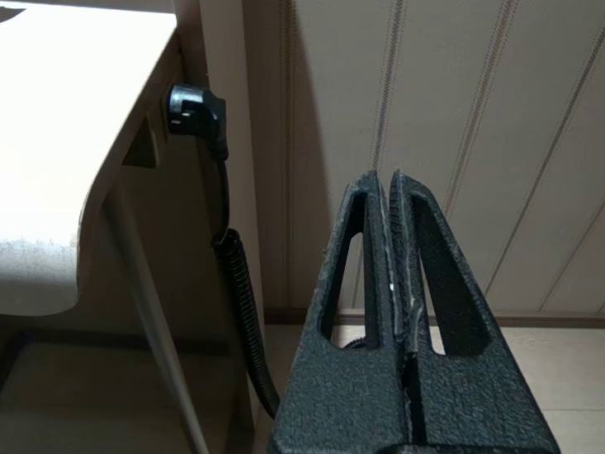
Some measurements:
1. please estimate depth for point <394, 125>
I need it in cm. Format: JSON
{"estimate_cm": 61.6}
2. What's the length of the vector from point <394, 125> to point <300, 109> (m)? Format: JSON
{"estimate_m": 0.111}
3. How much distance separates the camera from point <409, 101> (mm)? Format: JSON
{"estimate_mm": 588}
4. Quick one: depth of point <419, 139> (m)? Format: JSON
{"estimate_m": 0.629}
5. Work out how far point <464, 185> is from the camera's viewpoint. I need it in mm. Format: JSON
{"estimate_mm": 685}
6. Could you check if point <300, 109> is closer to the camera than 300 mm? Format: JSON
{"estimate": false}
